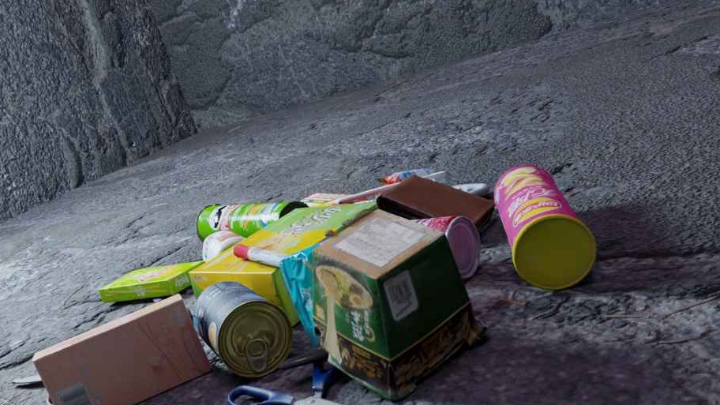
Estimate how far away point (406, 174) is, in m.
1.062
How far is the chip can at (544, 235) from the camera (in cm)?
73.8
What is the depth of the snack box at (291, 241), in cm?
89.0
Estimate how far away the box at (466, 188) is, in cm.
102.6
